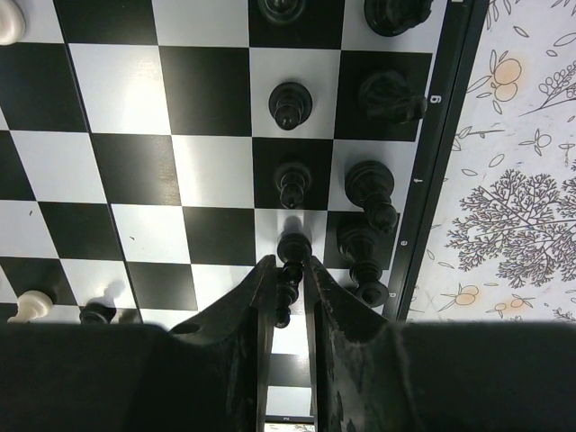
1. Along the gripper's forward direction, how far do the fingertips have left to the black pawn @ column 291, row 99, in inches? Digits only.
1.1
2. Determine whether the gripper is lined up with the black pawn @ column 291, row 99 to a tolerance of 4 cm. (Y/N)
N
